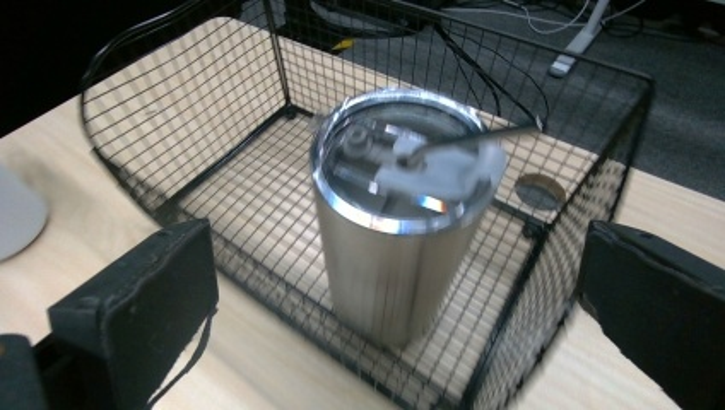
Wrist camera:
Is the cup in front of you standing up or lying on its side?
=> It is standing upright.
Please identify which of the point at (489,345) and the point at (554,62) is nearest the camera. Answer in a sentence.
=> In this photo, of the point at (489,345) and the point at (554,62), the one closer to the camera is the point at (489,345).
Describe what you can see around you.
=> A metal tumbler with a clear lid and a straw sits inside a black wire basket on a light wood desk. Dark gripper fingers show on both sides of the view, and a grey carpeted floor with some cables is visible in the background.
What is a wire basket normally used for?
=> Holding and organizing items
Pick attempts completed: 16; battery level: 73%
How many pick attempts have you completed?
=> I have completed 16 pick attempts.
Is the steel tumbler at (397,231) at less than 100 mm from the camera?
=> no
